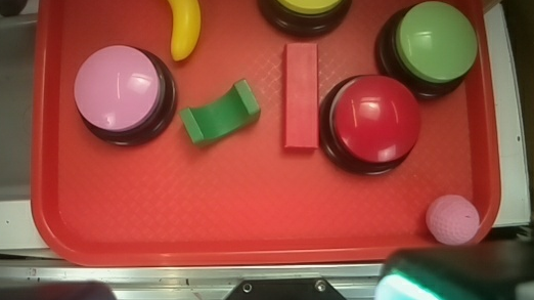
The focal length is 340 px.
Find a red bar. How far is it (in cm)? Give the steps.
Pixel: (301, 95)
Endpoints: (301, 43), (301, 148)
Span in the image = 148 - 43 = 105 px
True span: about 9.2 cm
Distance from the camera = focal length * true span / span in the image = 340 * 9.2 / 105 = 29.8 cm
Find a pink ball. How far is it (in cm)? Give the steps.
Pixel: (452, 217)
Endpoints: (433, 201), (471, 239)
Span in the image = sqrt((471 - 433)^2 + (239 - 201)^2) = 54 px
True span: about 4.3 cm
Distance from the camera = focal length * true span / span in the image = 340 * 4.3 / 54 = 27.1 cm
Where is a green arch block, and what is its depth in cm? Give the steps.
Pixel: (219, 115)
Endpoints: (187, 131), (255, 97)
Span in the image = sqrt((255 - 187)^2 + (131 - 97)^2) = 76 px
True span: about 6.2 cm
Distance from the camera = focal length * true span / span in the image = 340 * 6.2 / 76 = 27.7 cm
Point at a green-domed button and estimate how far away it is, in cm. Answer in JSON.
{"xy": [433, 44], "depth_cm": 27.1}
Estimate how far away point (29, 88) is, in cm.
31.4
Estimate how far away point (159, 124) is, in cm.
28.7
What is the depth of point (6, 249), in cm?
30.0
